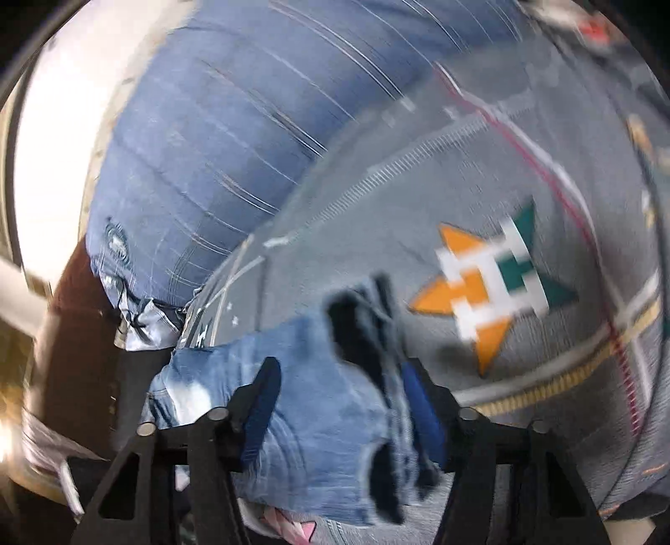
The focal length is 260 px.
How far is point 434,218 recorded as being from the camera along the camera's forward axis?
0.181m

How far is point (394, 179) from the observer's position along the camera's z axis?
8.89 inches

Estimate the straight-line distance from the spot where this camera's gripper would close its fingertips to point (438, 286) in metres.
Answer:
0.085

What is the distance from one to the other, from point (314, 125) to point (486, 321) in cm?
38.3

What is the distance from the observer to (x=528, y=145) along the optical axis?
12.9 centimetres

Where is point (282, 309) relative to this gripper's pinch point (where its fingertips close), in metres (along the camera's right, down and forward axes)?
(-0.059, -0.021, 0.144)

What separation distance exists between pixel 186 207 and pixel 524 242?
1.870ft

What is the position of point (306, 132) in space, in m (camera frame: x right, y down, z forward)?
(-0.049, -0.265, 0.360)

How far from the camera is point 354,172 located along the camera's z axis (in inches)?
10.78

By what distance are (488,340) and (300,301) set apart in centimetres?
18.0

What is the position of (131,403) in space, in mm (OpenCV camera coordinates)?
(-565, 299, 498)

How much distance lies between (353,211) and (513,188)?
156 millimetres

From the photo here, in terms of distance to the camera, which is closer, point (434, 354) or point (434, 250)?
point (434, 354)

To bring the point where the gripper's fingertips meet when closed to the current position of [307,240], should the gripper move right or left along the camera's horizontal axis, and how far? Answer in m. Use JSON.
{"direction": "left", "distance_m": 0.034}

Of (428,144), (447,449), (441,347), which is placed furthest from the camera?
(428,144)

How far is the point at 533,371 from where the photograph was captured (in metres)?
0.103

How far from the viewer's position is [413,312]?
0.556 feet

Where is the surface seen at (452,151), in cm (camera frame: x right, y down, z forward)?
(10.2, -12.7, 18.7)

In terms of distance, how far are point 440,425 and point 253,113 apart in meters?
0.467

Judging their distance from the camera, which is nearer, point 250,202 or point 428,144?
point 428,144

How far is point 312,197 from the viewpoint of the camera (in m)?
0.319

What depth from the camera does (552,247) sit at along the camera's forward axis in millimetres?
110

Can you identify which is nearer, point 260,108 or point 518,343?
point 518,343

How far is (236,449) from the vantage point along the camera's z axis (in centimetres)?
6.3

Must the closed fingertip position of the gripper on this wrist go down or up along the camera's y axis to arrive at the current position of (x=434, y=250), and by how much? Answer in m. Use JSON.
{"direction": "up", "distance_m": 0.068}

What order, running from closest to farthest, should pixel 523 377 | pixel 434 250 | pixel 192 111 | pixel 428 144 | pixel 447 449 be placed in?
pixel 447 449 → pixel 523 377 → pixel 434 250 → pixel 428 144 → pixel 192 111

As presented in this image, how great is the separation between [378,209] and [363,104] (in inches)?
9.26
